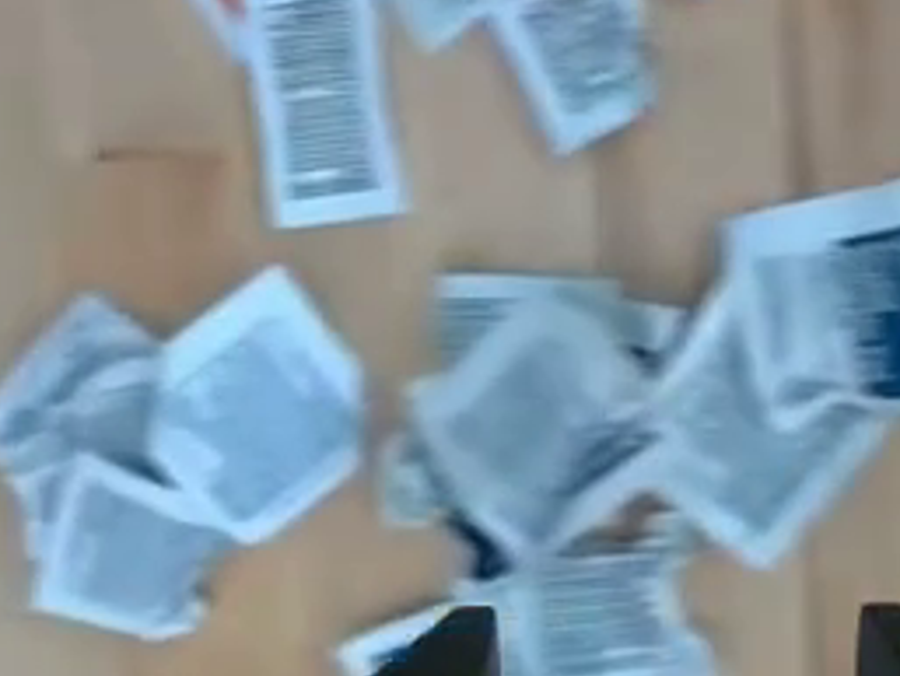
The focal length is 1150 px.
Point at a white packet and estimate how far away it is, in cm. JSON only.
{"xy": [257, 422], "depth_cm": 28.4}
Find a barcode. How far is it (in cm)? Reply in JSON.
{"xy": [309, 1], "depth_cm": 26.3}
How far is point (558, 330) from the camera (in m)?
0.27
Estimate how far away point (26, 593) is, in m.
0.32
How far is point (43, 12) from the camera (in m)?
0.28
